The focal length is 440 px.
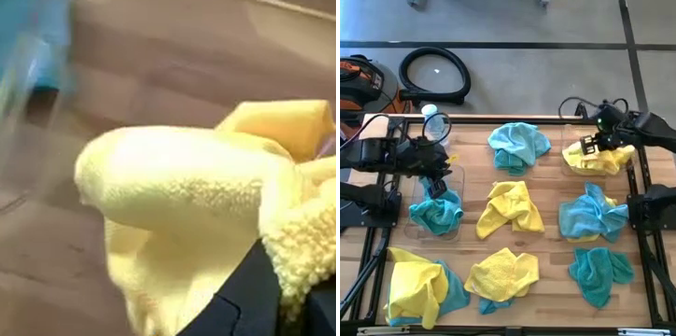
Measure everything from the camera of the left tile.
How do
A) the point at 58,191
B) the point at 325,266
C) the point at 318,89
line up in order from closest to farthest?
the point at 325,266, the point at 318,89, the point at 58,191

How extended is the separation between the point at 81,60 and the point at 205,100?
0.083m

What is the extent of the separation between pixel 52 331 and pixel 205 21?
212 mm

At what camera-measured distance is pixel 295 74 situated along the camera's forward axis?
26.7 centimetres

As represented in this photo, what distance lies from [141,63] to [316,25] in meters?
0.112

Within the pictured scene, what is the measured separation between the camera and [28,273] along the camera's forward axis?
0.284 meters

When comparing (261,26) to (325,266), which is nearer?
(325,266)

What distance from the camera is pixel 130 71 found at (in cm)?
28.7

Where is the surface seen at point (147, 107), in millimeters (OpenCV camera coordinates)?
(-12, -38, 283)

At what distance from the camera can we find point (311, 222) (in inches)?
3.31

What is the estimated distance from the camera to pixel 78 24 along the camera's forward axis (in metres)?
0.297

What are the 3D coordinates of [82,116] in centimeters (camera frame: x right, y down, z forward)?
(-5.1, -3.2, 29.0)

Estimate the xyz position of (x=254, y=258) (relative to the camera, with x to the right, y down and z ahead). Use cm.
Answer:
(1.8, 1.9, 8.9)

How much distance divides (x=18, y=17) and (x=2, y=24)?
1.1 cm

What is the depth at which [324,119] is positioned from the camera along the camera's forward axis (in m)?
0.239

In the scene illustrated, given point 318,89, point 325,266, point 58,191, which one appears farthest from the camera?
point 58,191

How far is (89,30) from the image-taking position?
29.5cm

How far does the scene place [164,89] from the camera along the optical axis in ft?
0.924

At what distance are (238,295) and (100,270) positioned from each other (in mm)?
214

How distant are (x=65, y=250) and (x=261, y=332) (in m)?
0.235

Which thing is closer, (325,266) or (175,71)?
(325,266)

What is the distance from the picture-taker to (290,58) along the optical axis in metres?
0.269
